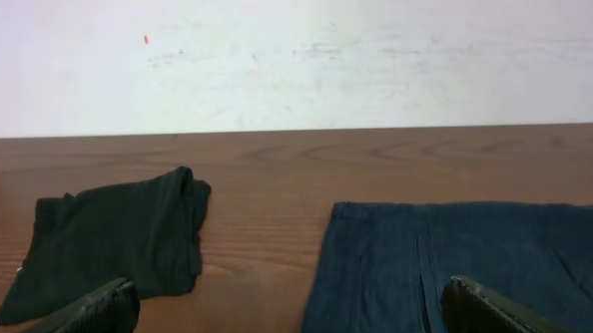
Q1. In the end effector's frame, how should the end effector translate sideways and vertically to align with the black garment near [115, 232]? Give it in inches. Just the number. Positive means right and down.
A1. -7.3, +5.0

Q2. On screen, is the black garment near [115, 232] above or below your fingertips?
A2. above

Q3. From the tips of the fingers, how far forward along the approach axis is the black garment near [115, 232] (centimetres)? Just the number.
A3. 20.9

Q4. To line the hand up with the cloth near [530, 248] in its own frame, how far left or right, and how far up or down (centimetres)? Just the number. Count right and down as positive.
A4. +24.8, +13.9

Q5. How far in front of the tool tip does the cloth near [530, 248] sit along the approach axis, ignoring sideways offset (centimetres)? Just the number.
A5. 19.8

